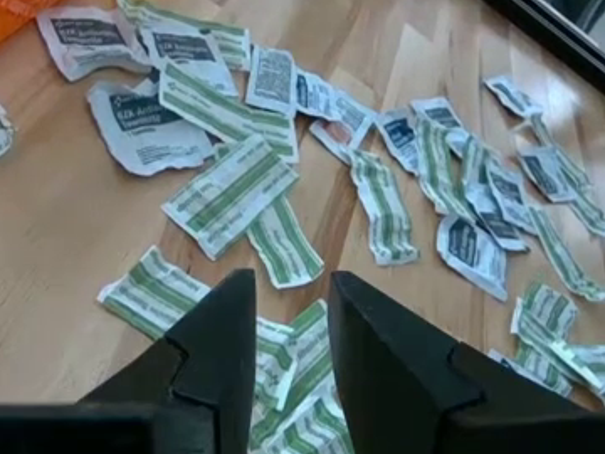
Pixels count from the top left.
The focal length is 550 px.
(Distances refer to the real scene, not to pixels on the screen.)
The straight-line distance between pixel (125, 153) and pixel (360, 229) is 0.14 metres.
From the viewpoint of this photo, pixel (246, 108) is 0.32 metres away.
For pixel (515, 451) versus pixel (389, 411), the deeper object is pixel (389, 411).
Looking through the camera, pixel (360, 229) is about 0.32 metres away.
